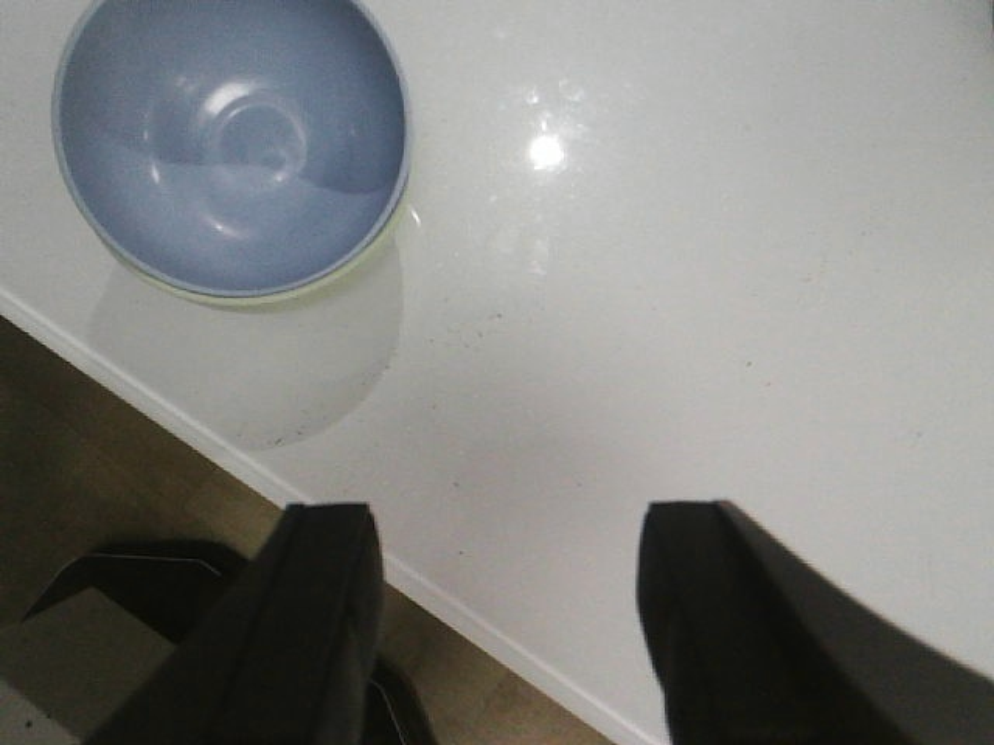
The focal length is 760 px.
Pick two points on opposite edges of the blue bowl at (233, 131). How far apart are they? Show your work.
Real size ≈ 13.0 cm
Edge pixels: (56, 150), (407, 150)
Size in pixels = 407 − 56 = 351 px
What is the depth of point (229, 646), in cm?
8.2
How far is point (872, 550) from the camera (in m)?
0.33
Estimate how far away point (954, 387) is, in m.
0.36
